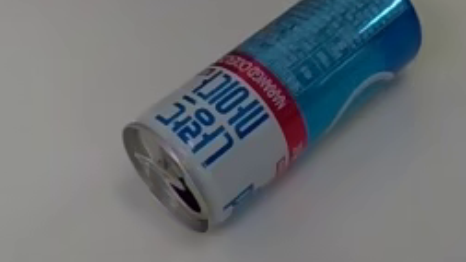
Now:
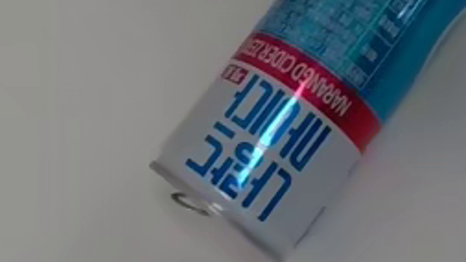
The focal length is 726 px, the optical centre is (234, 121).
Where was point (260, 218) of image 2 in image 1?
[204, 164]
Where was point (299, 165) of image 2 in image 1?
[241, 134]
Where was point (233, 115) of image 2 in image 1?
[198, 92]
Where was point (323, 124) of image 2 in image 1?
[263, 110]
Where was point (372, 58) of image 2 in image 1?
[308, 76]
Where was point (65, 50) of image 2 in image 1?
[64, 89]
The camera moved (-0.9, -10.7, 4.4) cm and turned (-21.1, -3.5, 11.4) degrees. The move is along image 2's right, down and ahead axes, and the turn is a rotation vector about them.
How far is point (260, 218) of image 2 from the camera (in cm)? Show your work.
Same point in image 1: (204, 164)
Lens distortion: small
With the camera's turn undone = (204, 164) rotated by (21.1, 3.5, -11.4) degrees = (230, -108)
Shift in y = -108 − 218 = -326 px
Pixels from centre = -108 − 121 = -229 px
Depth = (focal length × move down − pixels from centre × move ahead) / shift = (726 × (-10.7) − (-229) × 4.4) / (-326) = (-7768.2 − (-1007.6)) / (-326) = -6760.6 / (-326) = 20.7 cm
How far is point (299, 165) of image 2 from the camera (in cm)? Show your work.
Same point in image 1: (241, 134)
Lens distortion: small
With the camera's turn undone = (241, 134) rotated by (21.1, 3.5, -11.4) degrees = (262, -149)
Shift in y = -149 − 165 = -314 px
Pixels from centre = -149 − 121 = -270 px
Depth = (focal length × move down − pixels from centre × move ahead) / shift = (726 × (-10.7) − (-270) × 4.4) / (-314) = (-7768.2 − (-1188)) / (-314) = -6580.2 / (-314) = 21.0 cm
